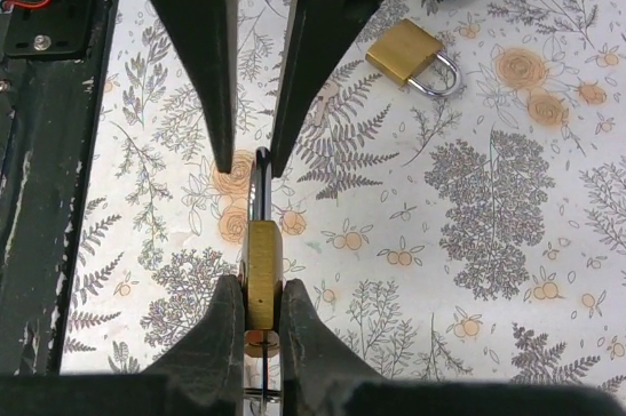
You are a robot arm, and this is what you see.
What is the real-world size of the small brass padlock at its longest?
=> 7.2 cm.
